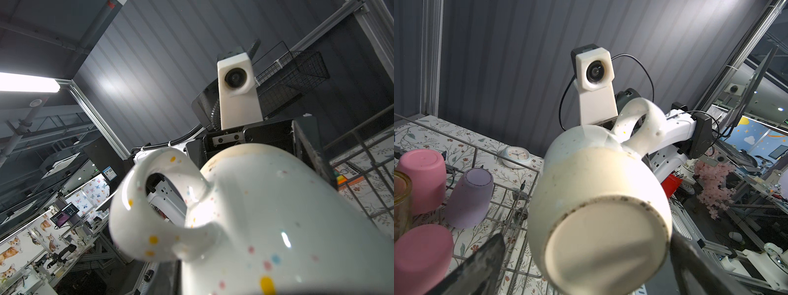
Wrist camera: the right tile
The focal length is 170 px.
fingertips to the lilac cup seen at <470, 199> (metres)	0.316
